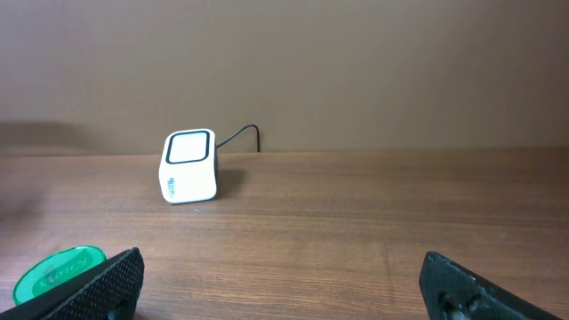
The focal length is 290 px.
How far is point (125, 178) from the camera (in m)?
0.578
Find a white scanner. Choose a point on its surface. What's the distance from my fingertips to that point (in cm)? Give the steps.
Where the fingertips would meet: pixel (281, 264), depth ≈ 9.5 cm
White scanner: pixel (188, 164), depth ≈ 46.7 cm
Ahead = object depth - fingertip depth = 46.7 - 9.5 = 37.2 cm
Right of the fingertips ≈ -15.0 cm
Down from the fingertips ≈ -2.7 cm
Total distance = √(ahead² + right² + down²) = √(37.2² + (-15.0)² + (-2.7)²) = 40.2 cm
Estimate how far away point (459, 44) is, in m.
0.505
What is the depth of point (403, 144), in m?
0.604
